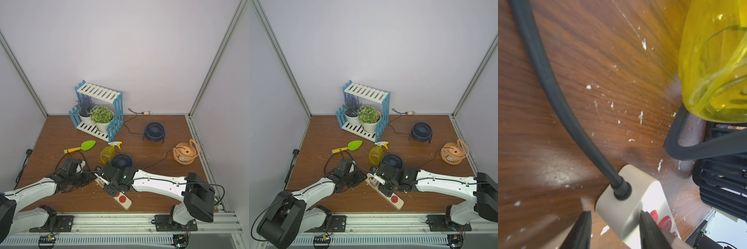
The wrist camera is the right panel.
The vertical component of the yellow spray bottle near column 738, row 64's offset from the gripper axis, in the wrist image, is 85 mm up.
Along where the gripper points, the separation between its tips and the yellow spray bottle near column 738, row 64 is 26 mm.
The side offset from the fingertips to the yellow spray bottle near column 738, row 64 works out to 71 mm to the right.
